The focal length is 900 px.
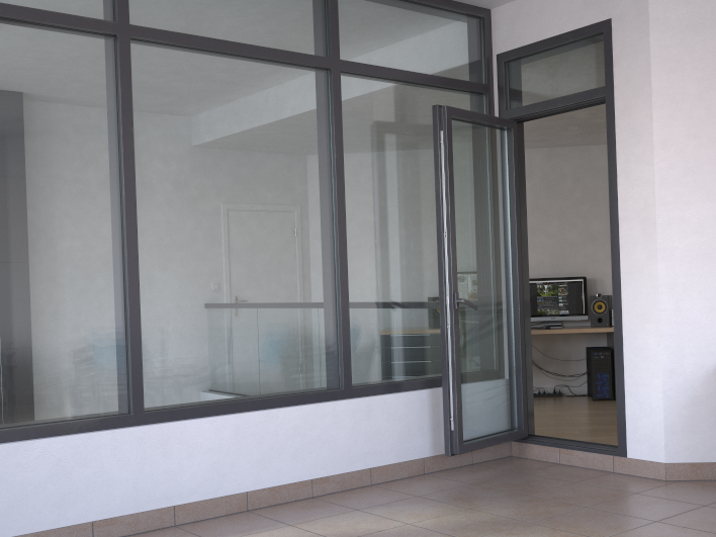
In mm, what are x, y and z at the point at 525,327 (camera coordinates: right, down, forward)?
(1088, 381, 5784)

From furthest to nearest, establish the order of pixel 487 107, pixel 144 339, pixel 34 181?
1. pixel 487 107
2. pixel 144 339
3. pixel 34 181

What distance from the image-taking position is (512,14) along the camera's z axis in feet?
18.7

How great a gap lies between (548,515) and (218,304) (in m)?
1.93

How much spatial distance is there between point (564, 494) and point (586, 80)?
7.84 feet

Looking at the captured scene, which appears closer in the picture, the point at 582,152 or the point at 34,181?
the point at 34,181

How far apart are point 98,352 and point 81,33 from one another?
1.48m

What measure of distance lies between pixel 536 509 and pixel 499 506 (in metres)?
0.19

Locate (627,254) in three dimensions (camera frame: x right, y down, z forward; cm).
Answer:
(152, -8, 501)

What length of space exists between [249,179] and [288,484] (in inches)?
63.8

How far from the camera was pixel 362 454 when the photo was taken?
5.02 m

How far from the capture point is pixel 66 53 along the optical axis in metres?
4.18

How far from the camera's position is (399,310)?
17.4ft

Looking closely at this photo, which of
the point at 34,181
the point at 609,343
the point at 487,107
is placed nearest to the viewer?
the point at 34,181

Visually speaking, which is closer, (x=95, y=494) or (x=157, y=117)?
(x=95, y=494)

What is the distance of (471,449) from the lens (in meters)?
5.17

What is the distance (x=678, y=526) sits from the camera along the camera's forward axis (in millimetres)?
3913

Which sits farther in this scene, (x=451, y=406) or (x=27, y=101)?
(x=451, y=406)

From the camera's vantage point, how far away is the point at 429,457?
17.4ft

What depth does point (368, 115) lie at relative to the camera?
5230 millimetres

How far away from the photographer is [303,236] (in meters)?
4.92

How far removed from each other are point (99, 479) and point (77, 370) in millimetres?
509

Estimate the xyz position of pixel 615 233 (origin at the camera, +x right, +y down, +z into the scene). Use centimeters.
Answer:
(147, -20, 508)
